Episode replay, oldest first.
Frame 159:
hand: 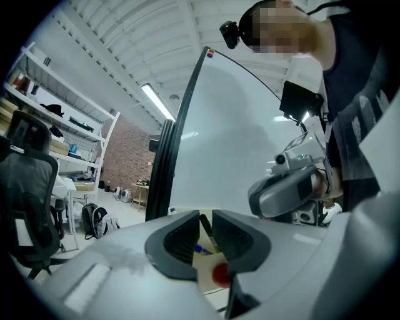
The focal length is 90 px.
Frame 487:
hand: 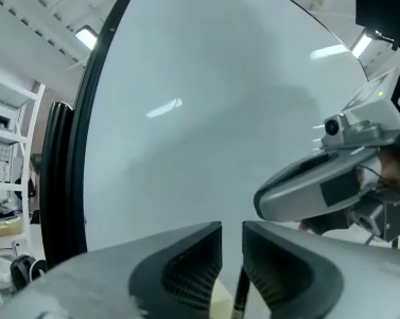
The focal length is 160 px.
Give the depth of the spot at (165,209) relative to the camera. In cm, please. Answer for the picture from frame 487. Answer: 15.9 centimeters
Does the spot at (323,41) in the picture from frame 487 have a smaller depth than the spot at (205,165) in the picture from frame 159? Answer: nope
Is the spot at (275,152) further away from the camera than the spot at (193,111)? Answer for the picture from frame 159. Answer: yep
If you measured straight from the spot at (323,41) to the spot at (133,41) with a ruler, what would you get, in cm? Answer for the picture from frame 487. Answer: 61.4 centimeters
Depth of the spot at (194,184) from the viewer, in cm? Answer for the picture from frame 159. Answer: 19.6 centimeters
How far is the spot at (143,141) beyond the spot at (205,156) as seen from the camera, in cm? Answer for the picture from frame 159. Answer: 291.8 centimeters
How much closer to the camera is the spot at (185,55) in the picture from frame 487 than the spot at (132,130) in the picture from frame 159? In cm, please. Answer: 307.7 centimeters
